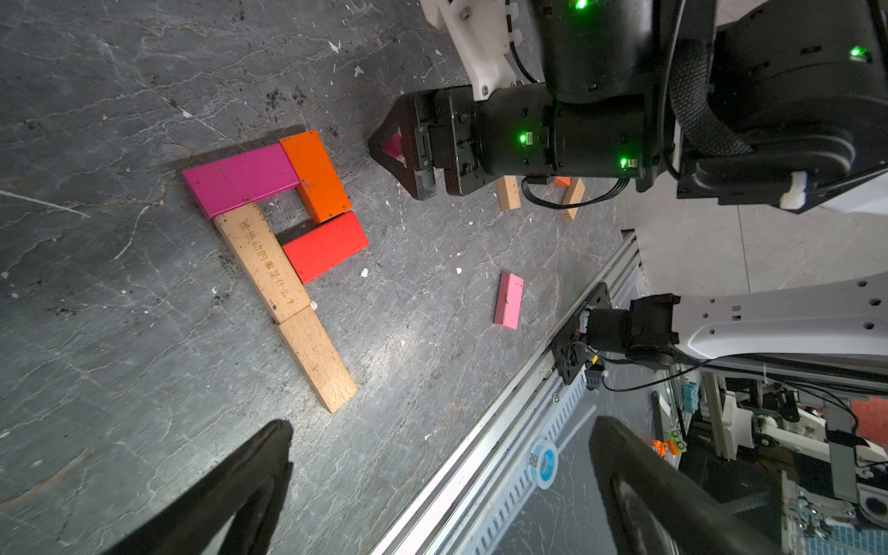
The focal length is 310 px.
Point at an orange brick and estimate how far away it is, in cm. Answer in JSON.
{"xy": [322, 191], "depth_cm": 23.5}
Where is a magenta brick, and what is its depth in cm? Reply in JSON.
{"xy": [232, 181], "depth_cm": 19.8}
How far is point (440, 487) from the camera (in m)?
0.309
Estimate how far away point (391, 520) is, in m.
0.272
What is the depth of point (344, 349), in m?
0.254
